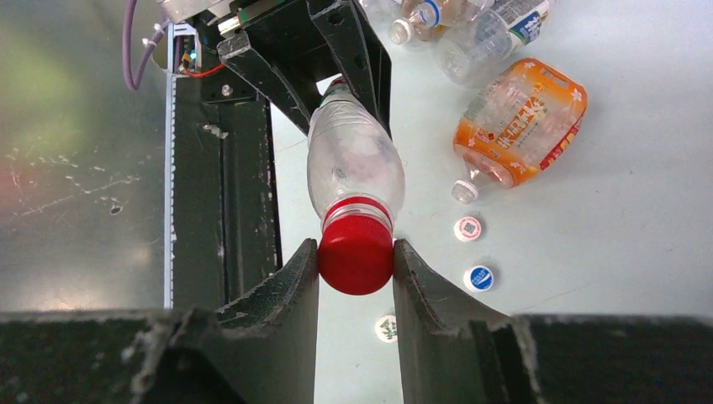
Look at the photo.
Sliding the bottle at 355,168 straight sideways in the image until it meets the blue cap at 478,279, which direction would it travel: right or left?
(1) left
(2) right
(2) right
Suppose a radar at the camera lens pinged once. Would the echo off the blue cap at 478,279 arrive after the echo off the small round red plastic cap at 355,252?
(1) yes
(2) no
(1) yes
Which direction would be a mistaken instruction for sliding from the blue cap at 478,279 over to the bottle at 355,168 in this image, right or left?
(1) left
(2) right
(2) right
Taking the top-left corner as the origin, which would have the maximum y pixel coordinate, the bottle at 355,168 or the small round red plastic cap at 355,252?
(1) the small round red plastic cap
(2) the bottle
(1) the small round red plastic cap
